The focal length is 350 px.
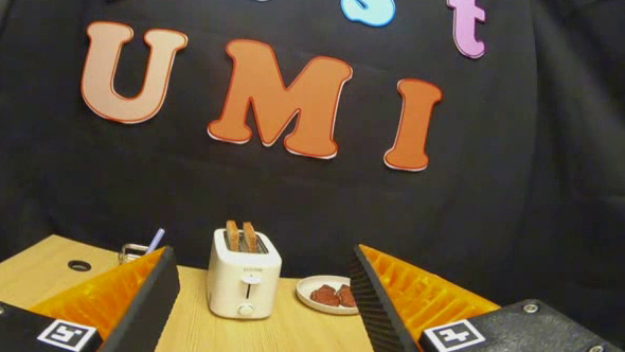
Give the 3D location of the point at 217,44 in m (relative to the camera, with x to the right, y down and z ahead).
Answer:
(-0.247, -0.392, 0.823)

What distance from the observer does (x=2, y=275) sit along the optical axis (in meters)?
0.444

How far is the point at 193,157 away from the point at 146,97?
0.716 feet

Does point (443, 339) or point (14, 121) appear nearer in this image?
point (443, 339)

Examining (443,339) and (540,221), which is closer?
(443,339)

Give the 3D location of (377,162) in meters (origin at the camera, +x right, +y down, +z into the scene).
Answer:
(0.185, -0.038, 0.975)

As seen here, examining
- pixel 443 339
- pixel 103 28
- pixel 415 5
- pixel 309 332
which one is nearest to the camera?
pixel 443 339

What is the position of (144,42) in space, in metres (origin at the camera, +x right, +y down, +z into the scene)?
(-0.445, -0.392, 0.778)

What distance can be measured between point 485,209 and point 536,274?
40.6 cm

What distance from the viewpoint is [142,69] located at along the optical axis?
786 mm

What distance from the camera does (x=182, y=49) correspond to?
0.802 m

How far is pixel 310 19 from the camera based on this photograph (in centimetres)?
88.4

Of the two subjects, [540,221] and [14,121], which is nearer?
[14,121]

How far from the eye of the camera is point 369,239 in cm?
99.7

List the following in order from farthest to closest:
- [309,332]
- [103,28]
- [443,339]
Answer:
[103,28] > [309,332] > [443,339]

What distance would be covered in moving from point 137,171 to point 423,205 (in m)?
0.827

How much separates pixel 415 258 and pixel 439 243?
97 mm

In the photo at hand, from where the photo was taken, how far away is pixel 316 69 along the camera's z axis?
0.887 metres

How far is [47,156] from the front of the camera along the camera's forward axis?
74.6cm

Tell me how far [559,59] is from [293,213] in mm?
1226

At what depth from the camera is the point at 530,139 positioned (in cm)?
113.6

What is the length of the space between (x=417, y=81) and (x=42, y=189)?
3.800ft

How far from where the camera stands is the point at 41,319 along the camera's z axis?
0.070 meters
